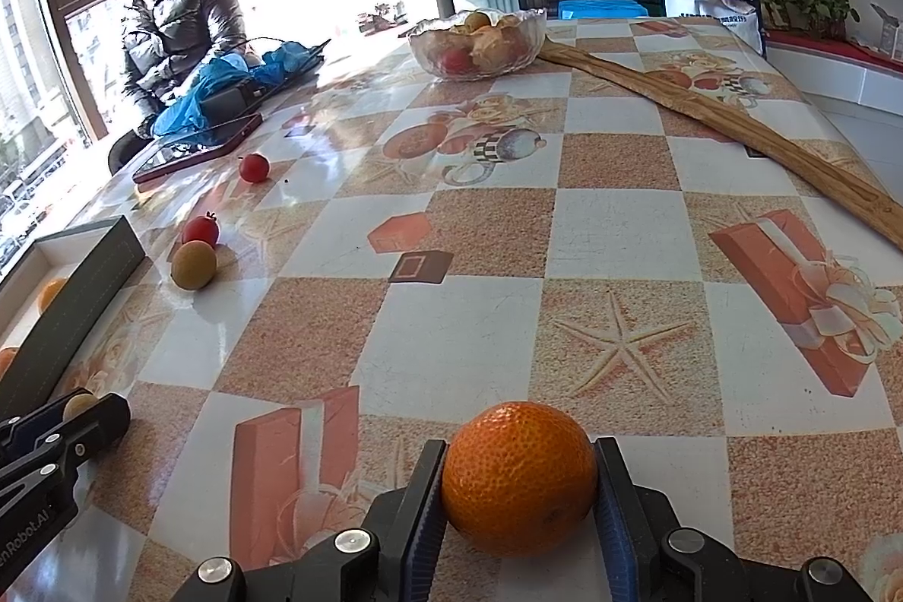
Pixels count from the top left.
hey which is further back, the long wooden stick @ <889, 222> or the dark phone @ <213, 143>
(A) the long wooden stick
(B) the dark phone
B
Do you know how wide the orange @ <518, 483> is in m? Round it.
0.03 m
What's the distance to the orange @ <518, 483> from the camera position?
(A) 0.09 m
(B) 0.60 m
(C) 0.17 m
(D) 0.32 m
A
